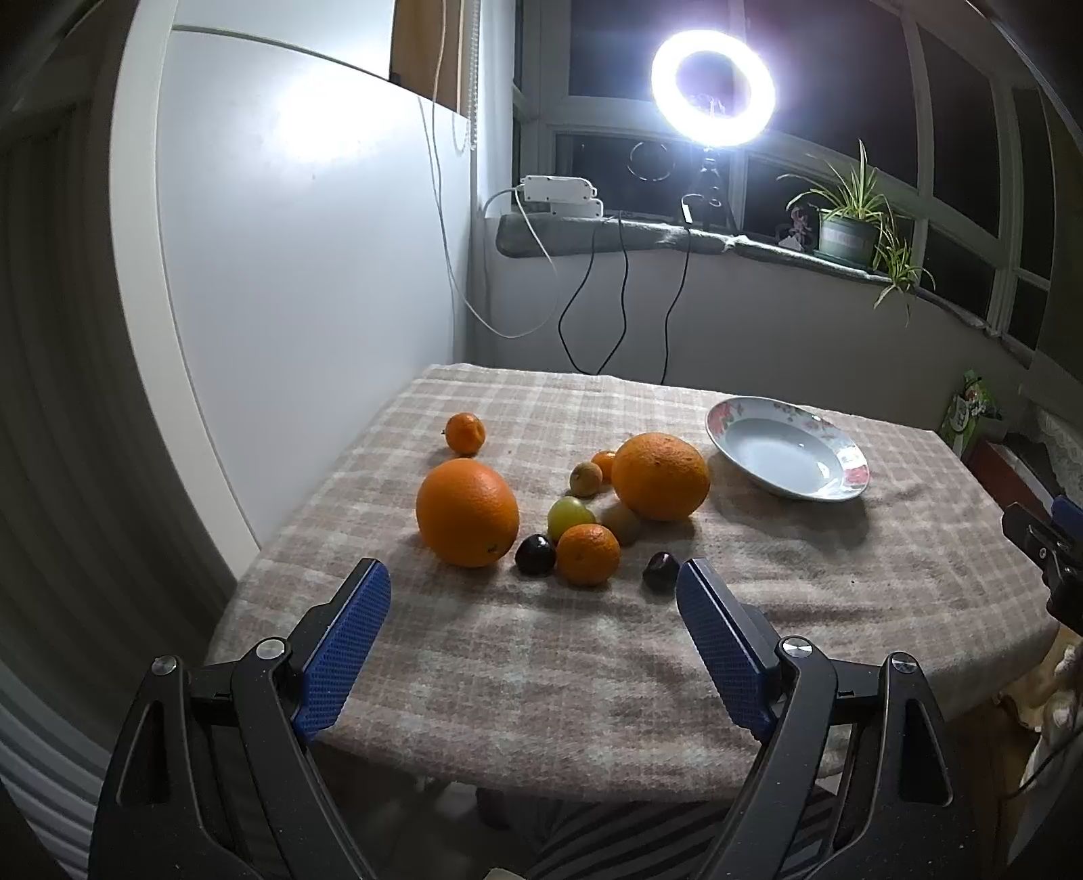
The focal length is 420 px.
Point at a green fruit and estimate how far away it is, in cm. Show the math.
Location: (569, 512)
Edges: (548, 524), (585, 507)
Apparent size = sqrt((585 - 548)^2 + (524 - 507)^2) = 41 px
Actual size: about 2.8 cm
Depth = focal length * actual size / apparent size = 420 * 2.8 / 41 = 28.7 cm
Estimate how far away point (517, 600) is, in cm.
24.0
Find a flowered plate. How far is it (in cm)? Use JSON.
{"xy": [791, 450], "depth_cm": 37.7}
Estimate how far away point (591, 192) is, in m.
0.64
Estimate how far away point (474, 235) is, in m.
0.70
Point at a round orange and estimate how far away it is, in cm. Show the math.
Location: (468, 512)
Edges: (428, 475), (506, 552)
Apparent size = sqrt((506 - 428)^2 + (552 - 475)^2) = 110 px
Actual size: about 6.9 cm
Depth = focal length * actual size / apparent size = 420 * 6.9 / 110 = 26.3 cm
